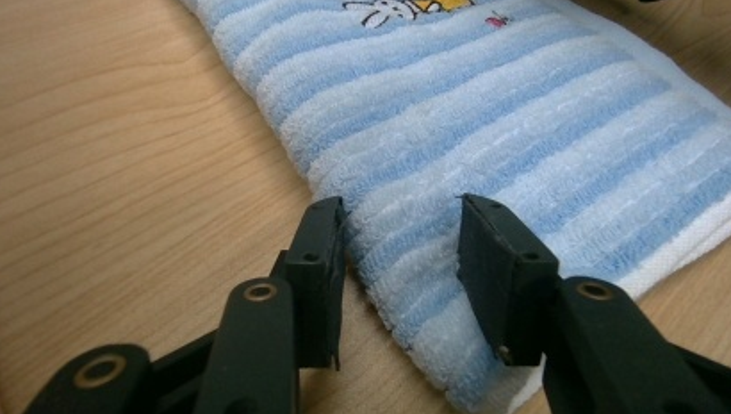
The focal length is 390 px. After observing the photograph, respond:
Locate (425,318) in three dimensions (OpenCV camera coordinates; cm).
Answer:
(1.3, 2.5, 8.6)

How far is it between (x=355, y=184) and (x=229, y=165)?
0.176 ft

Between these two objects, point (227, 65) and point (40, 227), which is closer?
point (40, 227)

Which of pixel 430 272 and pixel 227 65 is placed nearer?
pixel 430 272

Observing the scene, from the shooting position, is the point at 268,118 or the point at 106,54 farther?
the point at 106,54

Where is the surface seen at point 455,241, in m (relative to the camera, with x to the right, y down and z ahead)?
(0.022, 0.009, 0.095)

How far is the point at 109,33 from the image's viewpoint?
0.16 meters

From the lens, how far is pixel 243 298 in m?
0.07

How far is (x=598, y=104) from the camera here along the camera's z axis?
121mm

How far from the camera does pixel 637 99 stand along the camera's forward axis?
0.12 metres

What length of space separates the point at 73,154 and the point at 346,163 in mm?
96

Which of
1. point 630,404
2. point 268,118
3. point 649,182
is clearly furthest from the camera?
point 268,118

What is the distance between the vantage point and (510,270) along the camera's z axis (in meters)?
0.07

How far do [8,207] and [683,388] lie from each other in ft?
0.54

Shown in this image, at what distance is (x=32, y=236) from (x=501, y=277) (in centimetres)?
12.8

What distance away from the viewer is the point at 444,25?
0.15 meters

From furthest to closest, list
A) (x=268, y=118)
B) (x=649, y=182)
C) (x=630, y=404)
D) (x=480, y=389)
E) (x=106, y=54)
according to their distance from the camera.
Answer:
(x=106, y=54)
(x=268, y=118)
(x=649, y=182)
(x=480, y=389)
(x=630, y=404)

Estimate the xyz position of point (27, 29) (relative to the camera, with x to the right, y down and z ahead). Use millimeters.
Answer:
(-140, -73, 158)

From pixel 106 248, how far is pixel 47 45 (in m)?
0.10

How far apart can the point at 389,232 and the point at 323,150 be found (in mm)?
28

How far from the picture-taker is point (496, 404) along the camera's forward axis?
0.264 ft

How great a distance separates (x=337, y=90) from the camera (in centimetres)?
11.4

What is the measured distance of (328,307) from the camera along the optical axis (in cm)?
7.3
